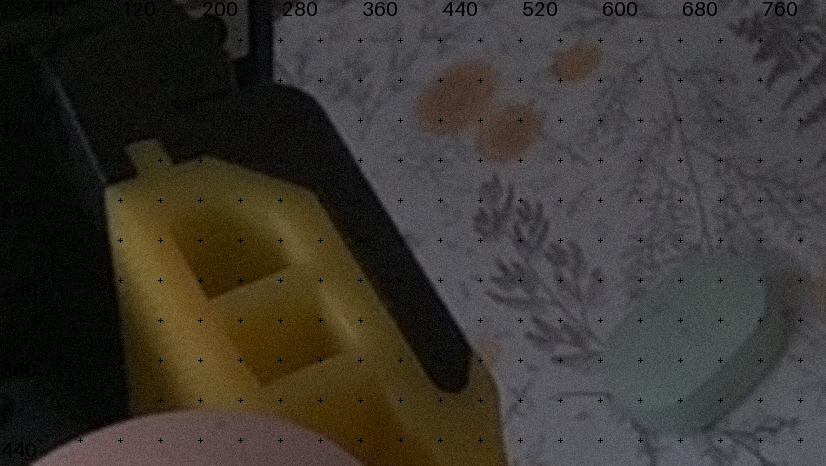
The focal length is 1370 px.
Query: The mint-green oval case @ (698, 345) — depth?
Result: ~41.3 centimeters
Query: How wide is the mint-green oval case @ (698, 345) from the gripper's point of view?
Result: ~4.3 centimeters
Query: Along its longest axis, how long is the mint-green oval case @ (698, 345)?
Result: ~6.1 centimeters
